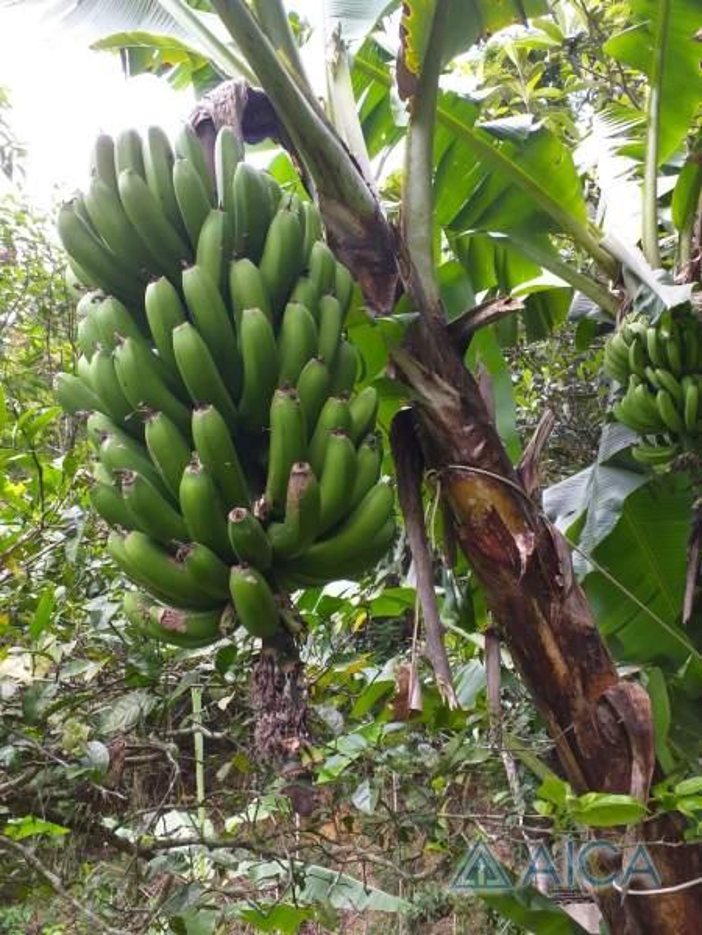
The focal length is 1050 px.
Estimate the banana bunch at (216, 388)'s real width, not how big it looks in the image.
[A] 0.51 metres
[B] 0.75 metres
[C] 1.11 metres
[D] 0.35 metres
D
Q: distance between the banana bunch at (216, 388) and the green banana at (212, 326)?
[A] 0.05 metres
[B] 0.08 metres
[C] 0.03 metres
B
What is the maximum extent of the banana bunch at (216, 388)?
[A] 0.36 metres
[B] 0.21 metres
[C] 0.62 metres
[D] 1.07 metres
C
